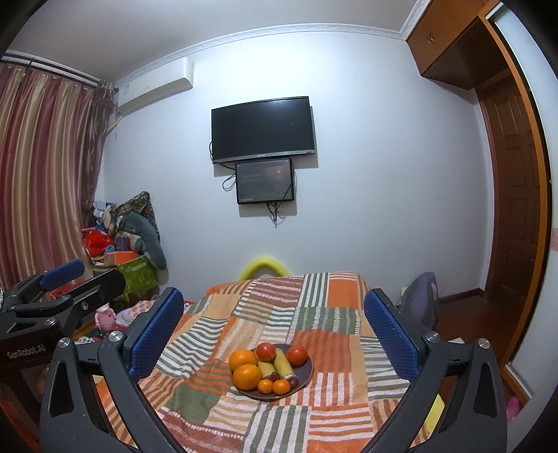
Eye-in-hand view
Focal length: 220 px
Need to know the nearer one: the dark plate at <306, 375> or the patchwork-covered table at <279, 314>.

The dark plate

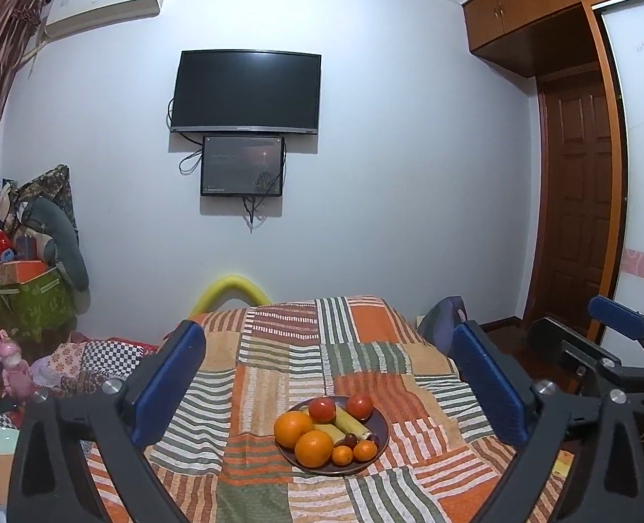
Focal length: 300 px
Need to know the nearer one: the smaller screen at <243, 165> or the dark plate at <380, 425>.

The dark plate

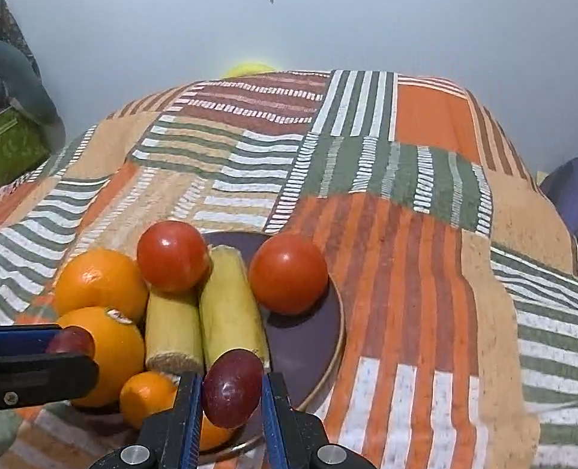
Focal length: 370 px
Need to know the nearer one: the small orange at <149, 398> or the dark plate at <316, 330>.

The small orange

